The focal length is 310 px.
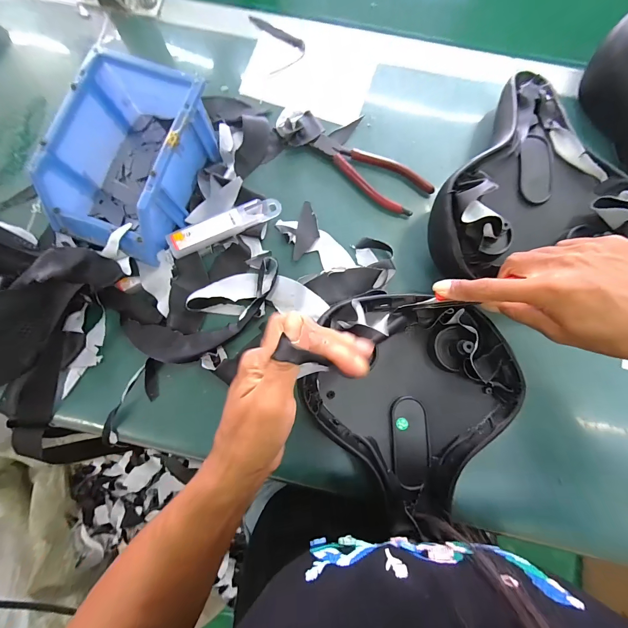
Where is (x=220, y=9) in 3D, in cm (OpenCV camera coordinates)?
(-12.3, -40.1, 40.4)

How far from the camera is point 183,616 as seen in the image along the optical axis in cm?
22.3

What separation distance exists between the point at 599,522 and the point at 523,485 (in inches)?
3.08

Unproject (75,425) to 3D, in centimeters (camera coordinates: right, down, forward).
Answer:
(-25.9, 12.1, 33.2)

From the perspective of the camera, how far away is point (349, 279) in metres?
0.33

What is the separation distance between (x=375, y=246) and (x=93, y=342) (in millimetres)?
320

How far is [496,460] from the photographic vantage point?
44.8 cm

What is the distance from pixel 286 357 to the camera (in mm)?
181

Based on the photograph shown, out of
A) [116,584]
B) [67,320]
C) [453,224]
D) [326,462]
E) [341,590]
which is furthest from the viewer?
[326,462]

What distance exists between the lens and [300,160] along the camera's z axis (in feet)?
1.16

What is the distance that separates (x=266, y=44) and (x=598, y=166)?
1.291 feet

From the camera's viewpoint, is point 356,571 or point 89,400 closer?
point 356,571

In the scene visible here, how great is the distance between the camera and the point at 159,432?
324 mm

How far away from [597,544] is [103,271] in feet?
2.10

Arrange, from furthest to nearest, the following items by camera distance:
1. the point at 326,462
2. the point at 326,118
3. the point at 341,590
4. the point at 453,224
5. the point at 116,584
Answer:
the point at 326,462 > the point at 326,118 > the point at 453,224 > the point at 116,584 > the point at 341,590

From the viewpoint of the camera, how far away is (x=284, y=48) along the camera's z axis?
1.248 ft

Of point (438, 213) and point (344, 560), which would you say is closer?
point (344, 560)

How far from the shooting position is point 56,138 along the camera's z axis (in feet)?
0.95

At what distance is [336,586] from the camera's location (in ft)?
0.52

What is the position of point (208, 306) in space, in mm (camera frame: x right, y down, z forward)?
(-112, -8, 325)

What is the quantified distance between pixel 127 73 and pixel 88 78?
0.126 feet

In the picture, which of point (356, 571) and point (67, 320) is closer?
point (356, 571)

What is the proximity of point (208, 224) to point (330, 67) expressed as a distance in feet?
0.82
